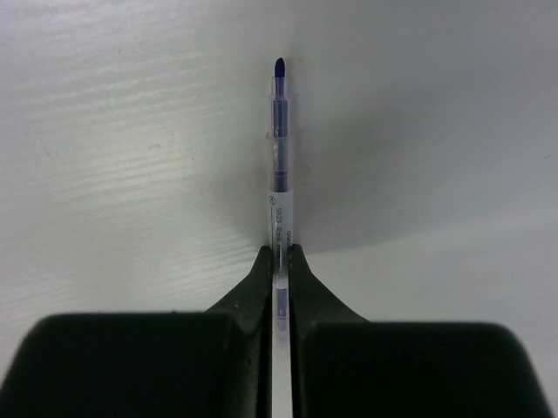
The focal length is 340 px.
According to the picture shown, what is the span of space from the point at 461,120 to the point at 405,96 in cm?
2.6

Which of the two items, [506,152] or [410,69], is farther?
[506,152]

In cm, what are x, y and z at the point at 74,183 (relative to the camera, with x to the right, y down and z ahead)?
(-7.8, -1.0, 12.7)

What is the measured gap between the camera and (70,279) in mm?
149

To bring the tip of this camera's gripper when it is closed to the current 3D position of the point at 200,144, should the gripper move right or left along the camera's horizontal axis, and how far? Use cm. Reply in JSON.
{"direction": "left", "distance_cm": 2.9}

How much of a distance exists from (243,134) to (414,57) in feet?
0.212

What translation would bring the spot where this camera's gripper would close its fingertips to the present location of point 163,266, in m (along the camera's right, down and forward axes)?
(-0.051, 0.006, 0.001)

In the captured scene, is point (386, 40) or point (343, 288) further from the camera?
point (343, 288)

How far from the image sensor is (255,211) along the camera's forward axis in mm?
140

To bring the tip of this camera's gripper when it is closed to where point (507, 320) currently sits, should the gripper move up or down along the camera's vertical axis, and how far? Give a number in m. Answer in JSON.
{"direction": "down", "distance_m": 0.044}

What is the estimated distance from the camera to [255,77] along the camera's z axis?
114 mm

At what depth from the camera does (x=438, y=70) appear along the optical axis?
0.119 metres

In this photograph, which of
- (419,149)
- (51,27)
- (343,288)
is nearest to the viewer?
(51,27)

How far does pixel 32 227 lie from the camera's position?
0.441 ft

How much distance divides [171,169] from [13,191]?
0.059 m

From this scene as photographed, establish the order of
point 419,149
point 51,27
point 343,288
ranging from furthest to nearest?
point 343,288, point 419,149, point 51,27

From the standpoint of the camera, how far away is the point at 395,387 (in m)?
0.031

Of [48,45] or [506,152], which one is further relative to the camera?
[506,152]

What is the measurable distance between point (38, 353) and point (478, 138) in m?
0.148

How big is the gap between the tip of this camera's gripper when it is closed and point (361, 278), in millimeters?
44

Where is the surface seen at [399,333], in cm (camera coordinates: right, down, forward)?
(1.1, 1.2, 3.4)

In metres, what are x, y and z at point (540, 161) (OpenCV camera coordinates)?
(0.107, -0.021, 0.141)

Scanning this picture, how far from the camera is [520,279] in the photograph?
0.176m

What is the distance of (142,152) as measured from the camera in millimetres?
124

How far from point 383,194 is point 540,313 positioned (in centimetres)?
13.3

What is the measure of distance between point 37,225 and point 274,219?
9.4cm

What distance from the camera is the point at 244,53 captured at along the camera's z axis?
0.361 feet
